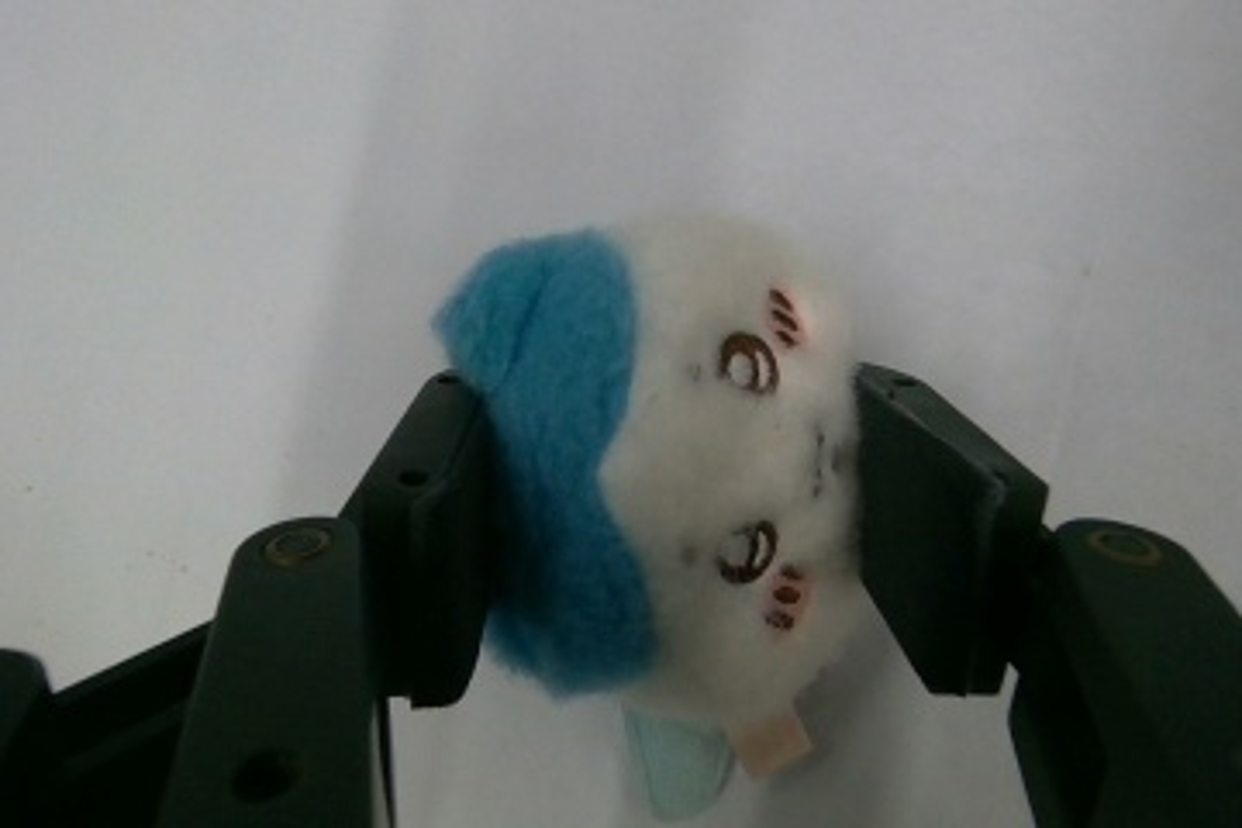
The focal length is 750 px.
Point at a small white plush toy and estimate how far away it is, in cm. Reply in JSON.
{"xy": [702, 467], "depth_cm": 7.3}
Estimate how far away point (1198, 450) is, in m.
0.110
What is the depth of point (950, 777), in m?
0.112
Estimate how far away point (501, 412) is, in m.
0.077
